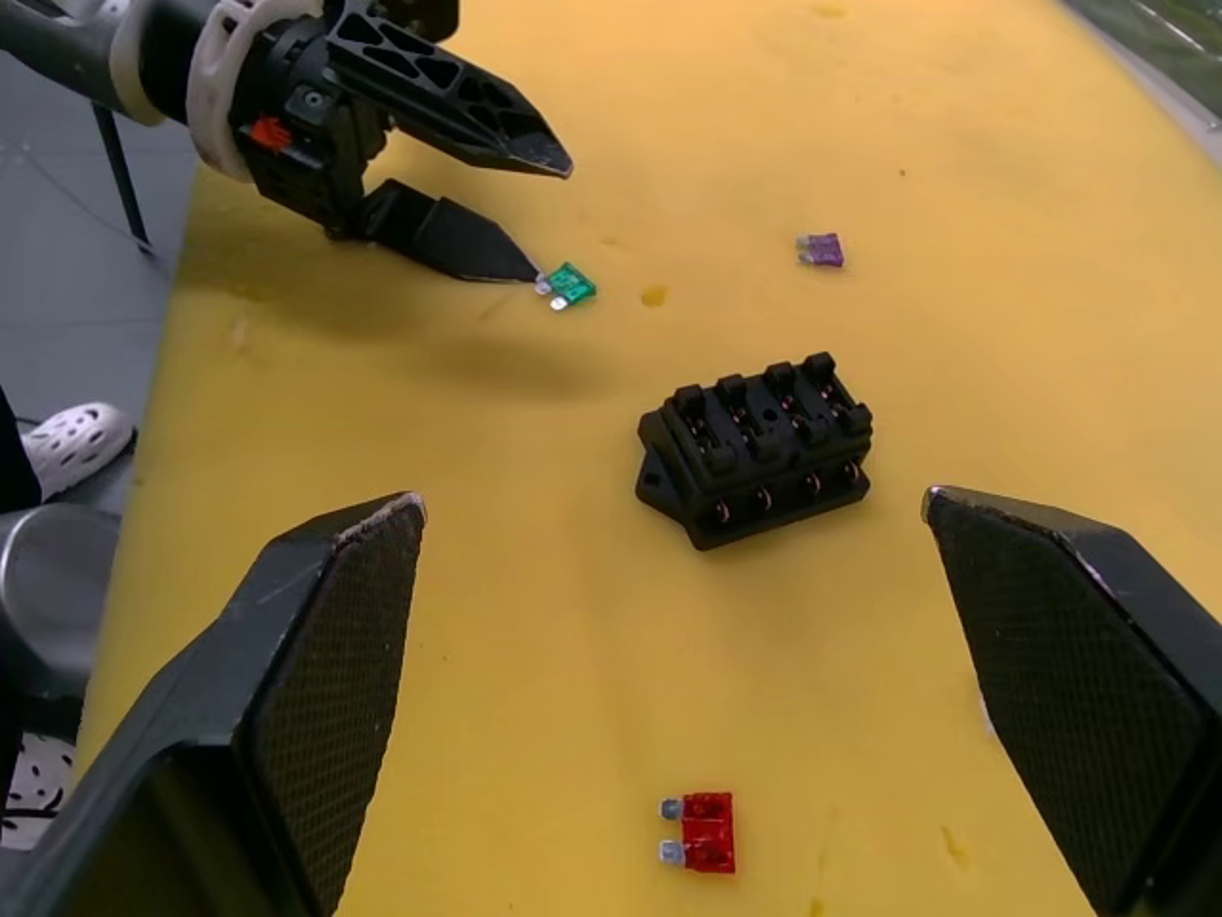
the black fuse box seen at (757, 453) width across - 4.8 centimeters
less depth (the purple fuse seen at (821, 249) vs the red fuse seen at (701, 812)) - the red fuse
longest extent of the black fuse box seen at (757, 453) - 7.5 centimeters
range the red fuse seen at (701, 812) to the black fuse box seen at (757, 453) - 9.9 centimeters
